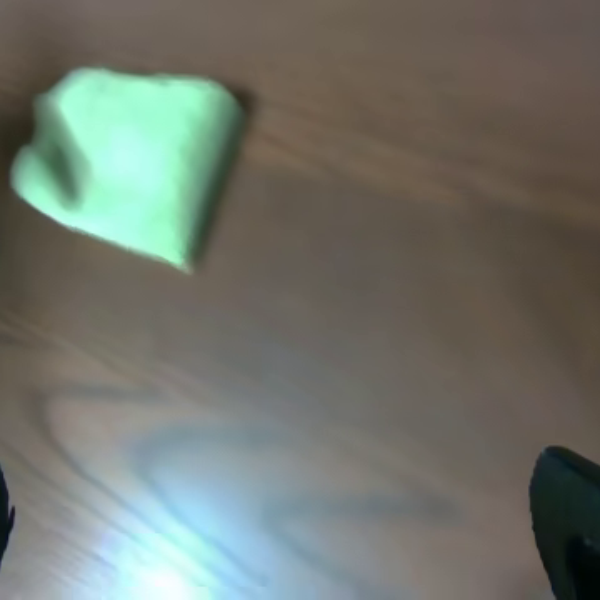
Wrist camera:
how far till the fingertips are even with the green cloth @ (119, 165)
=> Roughly 318 mm.
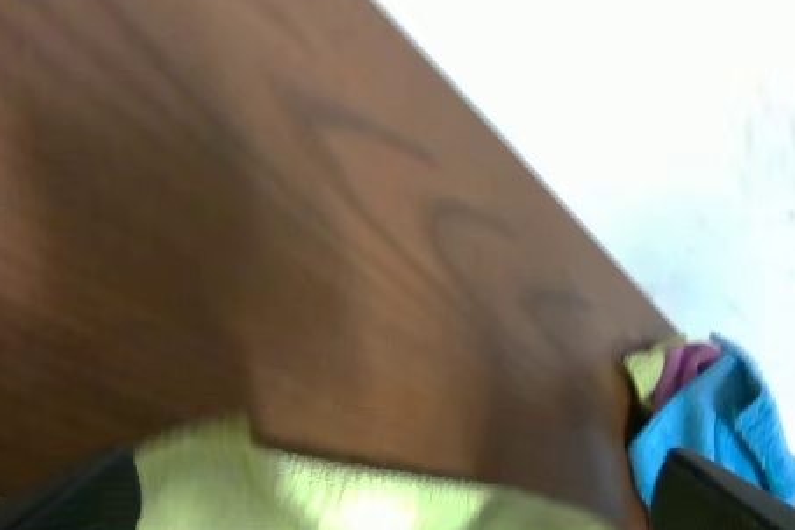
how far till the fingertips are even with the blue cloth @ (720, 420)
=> Roughly 263 mm.
